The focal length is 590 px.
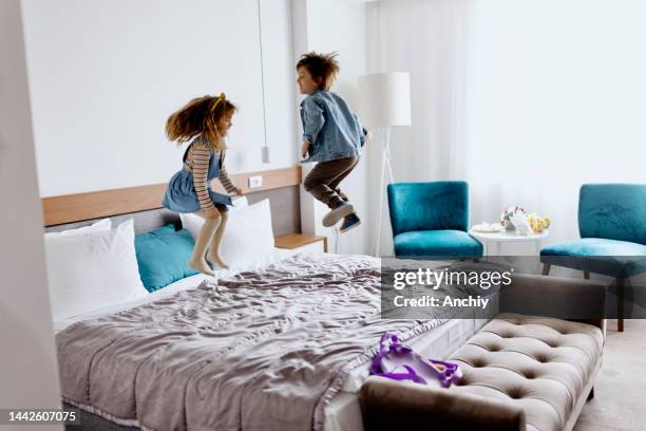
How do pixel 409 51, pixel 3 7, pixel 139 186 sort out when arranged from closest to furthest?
pixel 3 7 → pixel 139 186 → pixel 409 51

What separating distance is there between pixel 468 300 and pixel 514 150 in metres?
2.36

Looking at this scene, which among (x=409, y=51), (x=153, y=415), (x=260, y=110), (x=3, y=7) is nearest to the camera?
(x=3, y=7)

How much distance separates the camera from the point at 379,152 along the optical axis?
5.49 meters

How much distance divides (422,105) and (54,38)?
10.4 ft

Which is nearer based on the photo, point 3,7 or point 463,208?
point 3,7

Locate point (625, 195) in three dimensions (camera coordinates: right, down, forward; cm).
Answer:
(217, -14, 425)

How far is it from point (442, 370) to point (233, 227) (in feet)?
5.73

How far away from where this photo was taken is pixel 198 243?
1498 mm

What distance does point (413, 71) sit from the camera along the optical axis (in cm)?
525

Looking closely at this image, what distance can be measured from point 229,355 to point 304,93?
104 cm

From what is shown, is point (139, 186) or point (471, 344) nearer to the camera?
point (471, 344)

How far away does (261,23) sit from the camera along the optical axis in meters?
4.39

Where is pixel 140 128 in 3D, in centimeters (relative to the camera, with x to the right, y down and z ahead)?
(-110, -52, 358)

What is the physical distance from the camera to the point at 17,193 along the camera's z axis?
681mm

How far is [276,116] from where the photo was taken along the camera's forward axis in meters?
4.58

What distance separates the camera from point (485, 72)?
4957mm

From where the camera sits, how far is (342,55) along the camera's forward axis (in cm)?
505

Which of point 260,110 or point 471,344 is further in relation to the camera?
point 260,110

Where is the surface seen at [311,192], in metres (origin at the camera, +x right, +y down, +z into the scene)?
(-0.03, -0.07, 1.72)

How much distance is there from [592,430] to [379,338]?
1.17m

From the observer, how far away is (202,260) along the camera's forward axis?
152 cm

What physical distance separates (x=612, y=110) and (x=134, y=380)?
3937mm
